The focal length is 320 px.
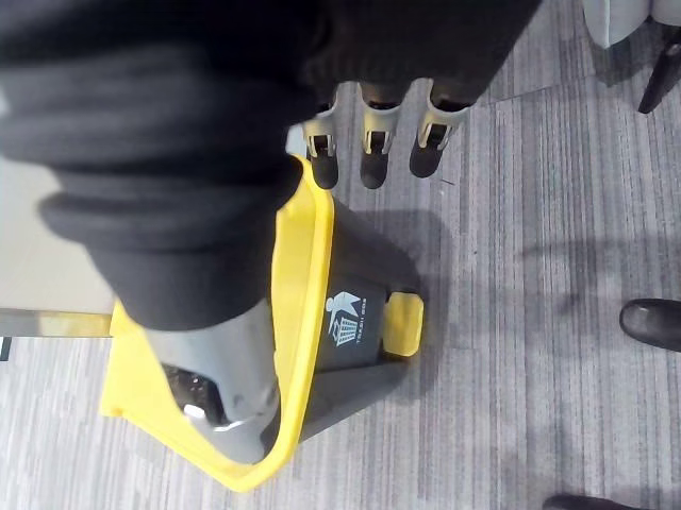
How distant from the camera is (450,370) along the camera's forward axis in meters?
0.61

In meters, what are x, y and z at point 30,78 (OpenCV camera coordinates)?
(-0.037, -0.023, 0.039)

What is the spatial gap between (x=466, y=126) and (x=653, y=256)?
0.40 metres

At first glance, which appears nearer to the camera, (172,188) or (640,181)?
(172,188)

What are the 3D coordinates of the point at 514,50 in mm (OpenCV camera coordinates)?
(370, -435, 656)

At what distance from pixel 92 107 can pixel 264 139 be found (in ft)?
0.07

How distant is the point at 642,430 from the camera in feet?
1.47

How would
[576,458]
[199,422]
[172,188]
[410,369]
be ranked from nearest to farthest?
[172,188] < [199,422] < [576,458] < [410,369]

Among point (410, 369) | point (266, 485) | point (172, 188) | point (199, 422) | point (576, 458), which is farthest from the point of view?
point (266, 485)

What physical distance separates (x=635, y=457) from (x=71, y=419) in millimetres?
1952

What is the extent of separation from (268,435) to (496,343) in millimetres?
593

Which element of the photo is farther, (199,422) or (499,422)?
(499,422)

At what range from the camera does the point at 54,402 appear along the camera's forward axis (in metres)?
1.61

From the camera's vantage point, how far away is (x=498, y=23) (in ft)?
0.20

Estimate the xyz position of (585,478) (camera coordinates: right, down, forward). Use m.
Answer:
(0.376, 0.317, 0.473)

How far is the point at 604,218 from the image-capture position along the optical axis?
524mm

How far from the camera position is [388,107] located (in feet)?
0.41

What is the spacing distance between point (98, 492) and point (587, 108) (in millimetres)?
1866

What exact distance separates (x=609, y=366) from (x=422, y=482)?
370 mm

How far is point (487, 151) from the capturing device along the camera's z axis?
0.65 meters

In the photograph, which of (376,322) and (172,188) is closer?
(172,188)

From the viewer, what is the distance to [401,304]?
2.086ft

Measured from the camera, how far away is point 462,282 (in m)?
0.63
